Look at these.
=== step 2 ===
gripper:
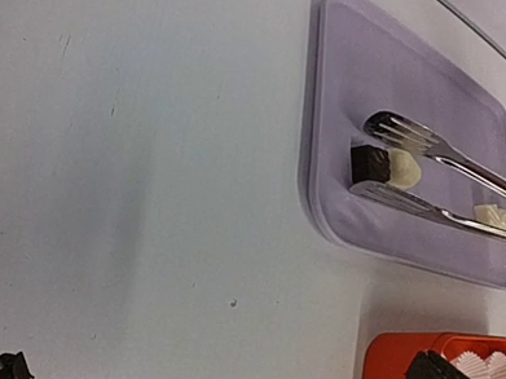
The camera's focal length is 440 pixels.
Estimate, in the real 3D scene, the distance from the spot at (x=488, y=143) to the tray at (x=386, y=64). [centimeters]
17.4
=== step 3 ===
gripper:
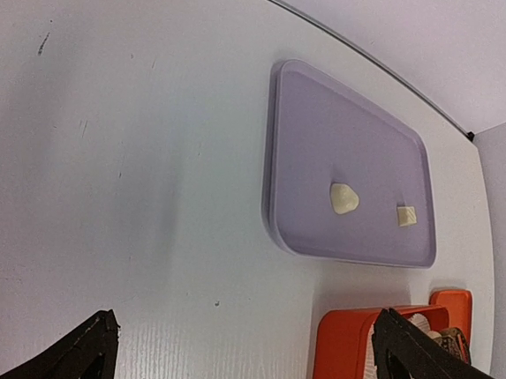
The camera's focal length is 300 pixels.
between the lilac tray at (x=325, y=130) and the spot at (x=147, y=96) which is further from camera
lilac tray at (x=325, y=130)
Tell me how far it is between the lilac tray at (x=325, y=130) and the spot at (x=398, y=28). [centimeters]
27.7
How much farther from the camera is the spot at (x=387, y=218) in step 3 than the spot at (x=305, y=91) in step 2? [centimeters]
5.6
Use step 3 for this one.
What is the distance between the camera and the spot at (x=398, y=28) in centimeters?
41.9
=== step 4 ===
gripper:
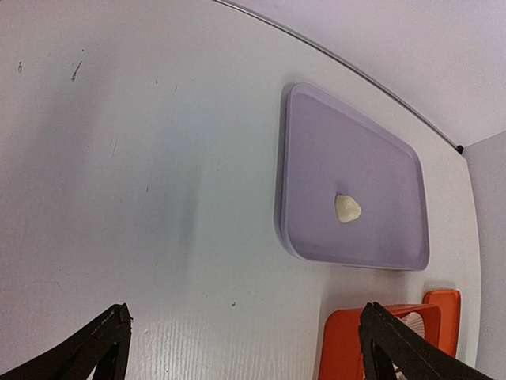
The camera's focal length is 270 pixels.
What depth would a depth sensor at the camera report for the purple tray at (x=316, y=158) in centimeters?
30.9
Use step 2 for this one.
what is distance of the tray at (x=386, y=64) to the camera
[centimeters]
36.5
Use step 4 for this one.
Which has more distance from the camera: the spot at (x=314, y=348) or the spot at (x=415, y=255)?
spot at (x=415, y=255)
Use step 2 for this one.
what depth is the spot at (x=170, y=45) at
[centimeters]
25.3
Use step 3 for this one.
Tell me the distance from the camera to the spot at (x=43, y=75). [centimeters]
18.8
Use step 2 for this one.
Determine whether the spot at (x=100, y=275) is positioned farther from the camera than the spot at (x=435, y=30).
no
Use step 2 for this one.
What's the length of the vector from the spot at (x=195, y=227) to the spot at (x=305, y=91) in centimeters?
13.0
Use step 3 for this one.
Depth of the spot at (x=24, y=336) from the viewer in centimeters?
14.3
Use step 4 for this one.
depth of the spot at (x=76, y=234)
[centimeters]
17.7
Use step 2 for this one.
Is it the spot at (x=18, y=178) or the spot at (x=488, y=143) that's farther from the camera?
spot at (x=488, y=143)
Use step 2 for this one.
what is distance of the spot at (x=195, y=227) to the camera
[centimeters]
23.6
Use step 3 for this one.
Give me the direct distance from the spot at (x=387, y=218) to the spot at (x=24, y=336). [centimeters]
39.4
